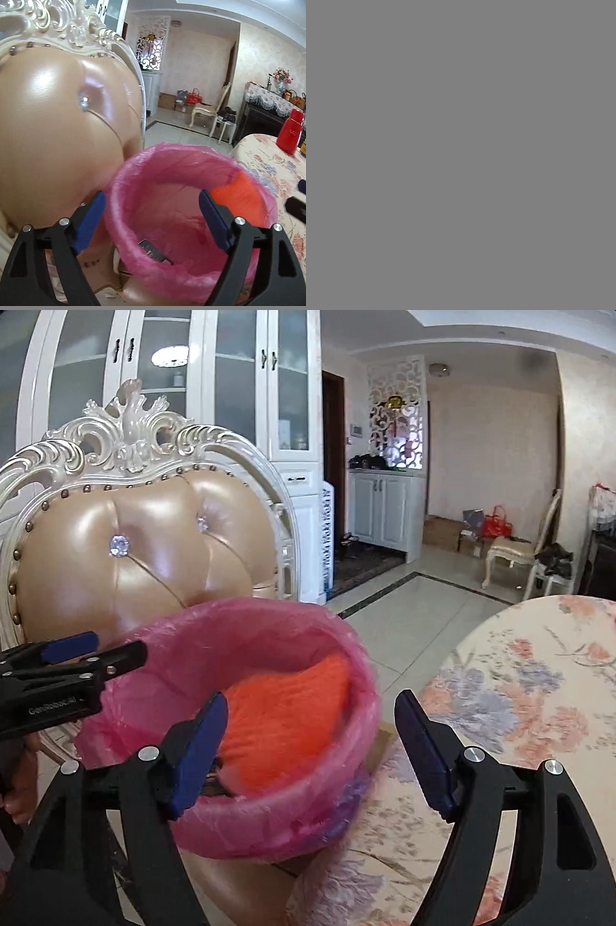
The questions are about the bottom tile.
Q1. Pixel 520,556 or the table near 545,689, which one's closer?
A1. The table near 545,689

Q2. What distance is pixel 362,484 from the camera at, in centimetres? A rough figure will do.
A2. Roughly 299 centimetres

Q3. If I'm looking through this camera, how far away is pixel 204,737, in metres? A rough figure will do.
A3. Roughly 0.09 metres

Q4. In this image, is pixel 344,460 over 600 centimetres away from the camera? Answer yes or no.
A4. No

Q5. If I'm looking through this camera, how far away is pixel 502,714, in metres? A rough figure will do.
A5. Roughly 0.22 metres

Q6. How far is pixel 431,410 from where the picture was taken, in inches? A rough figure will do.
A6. Roughly 121 inches

